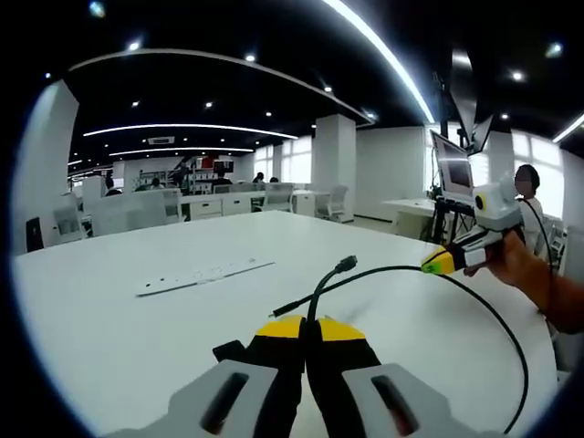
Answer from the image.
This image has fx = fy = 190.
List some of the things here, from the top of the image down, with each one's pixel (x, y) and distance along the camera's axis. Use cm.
- computer monitor: [453, 163]; 55.9 cm
- computer monitor: [226, 166]; 485.9 cm
- shelving unit: [144, 179]; 449.7 cm
- white office chair: [243, 187]; 368.9 cm
- white office chair: [224, 188]; 367.5 cm
- white office chair: [278, 196]; 257.9 cm
- white desk: [304, 201]; 305.8 cm
- white office chair: [330, 207]; 339.1 cm
- white office chair: [172, 207]; 167.6 cm
- white desk: [410, 216]; 199.3 cm

